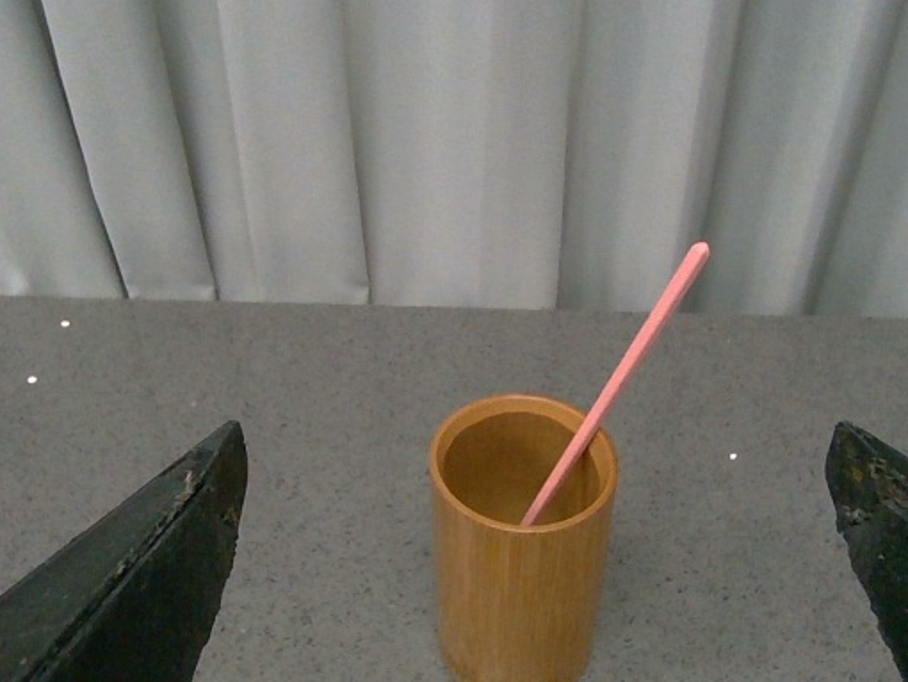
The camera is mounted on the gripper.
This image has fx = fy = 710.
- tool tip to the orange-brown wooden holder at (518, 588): 0.22 metres.
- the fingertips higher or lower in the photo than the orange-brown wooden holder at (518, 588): Higher.
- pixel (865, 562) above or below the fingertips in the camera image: Below.
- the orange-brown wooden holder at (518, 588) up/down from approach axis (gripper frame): 0.19 metres down.
